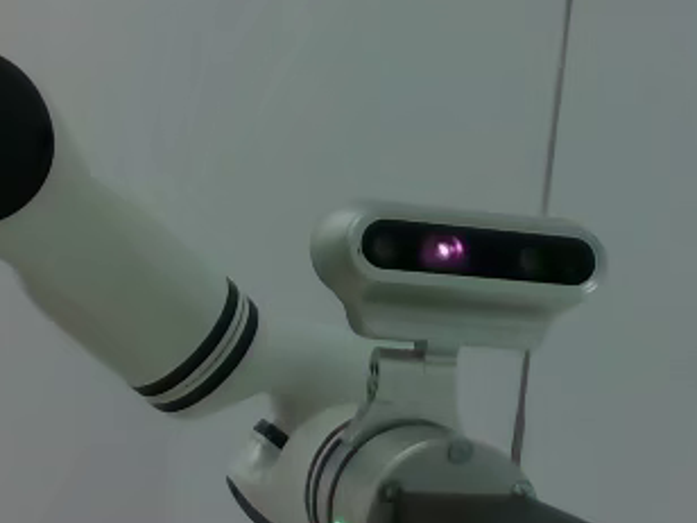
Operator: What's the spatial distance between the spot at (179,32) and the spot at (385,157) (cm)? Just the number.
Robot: 12.8
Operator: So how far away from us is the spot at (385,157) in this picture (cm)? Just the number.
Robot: 73.9
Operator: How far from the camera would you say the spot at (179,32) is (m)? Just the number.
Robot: 0.736
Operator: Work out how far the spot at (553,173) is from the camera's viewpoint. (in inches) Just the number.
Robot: 29.1
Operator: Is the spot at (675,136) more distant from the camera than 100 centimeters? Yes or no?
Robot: no
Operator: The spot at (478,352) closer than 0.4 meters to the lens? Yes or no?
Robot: no
